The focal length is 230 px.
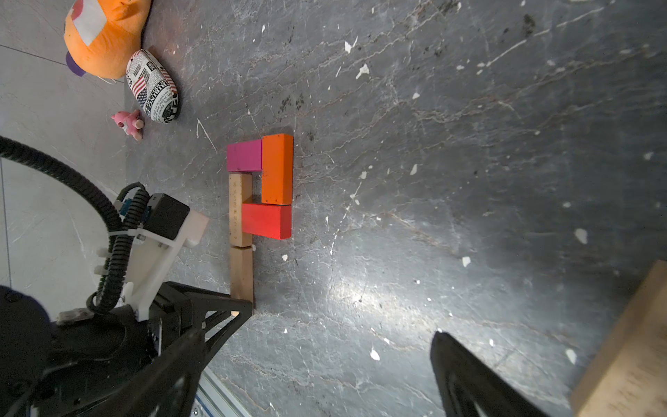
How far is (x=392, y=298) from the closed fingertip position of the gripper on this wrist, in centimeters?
9.2

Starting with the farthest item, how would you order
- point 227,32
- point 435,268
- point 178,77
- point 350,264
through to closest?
point 178,77, point 227,32, point 350,264, point 435,268

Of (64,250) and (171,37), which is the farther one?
(64,250)

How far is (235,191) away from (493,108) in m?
0.232

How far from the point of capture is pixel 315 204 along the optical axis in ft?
0.688

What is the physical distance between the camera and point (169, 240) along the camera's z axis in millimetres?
195

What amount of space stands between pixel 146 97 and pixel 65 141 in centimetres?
33.7

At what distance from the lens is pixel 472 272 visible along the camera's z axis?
14.0 cm

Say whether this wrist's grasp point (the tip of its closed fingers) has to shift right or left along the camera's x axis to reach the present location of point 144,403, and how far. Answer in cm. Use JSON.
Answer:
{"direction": "left", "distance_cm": 4.9}

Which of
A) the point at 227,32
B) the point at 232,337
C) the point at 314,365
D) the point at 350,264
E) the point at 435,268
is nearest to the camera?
the point at 435,268

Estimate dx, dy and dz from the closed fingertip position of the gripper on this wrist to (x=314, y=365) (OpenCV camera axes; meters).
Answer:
(-0.007, 0.086, 0.124)

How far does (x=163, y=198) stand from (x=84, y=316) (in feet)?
0.308

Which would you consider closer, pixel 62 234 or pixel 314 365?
pixel 314 365

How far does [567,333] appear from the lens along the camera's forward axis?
11.7 centimetres

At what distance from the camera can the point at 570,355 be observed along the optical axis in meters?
0.117

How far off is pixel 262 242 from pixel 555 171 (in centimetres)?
23.6

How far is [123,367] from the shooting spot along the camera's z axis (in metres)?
0.166

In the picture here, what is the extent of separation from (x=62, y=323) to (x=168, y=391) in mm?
159

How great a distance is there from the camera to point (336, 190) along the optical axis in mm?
195

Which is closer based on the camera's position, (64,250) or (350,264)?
(350,264)

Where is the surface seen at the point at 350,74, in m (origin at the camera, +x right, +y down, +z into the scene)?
(0.022, -0.098, 0.183)

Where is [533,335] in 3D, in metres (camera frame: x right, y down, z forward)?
(0.114, 0.063, 0.125)

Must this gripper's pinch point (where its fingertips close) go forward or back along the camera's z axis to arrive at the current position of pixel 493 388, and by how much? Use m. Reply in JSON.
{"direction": "back", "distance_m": 0.031}

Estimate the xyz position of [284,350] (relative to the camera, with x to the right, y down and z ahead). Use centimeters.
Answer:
(-3.9, 13.7, 24.4)

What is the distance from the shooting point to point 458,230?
14.3 cm

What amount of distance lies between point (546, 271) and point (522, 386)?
6.2 centimetres

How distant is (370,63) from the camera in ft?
0.564
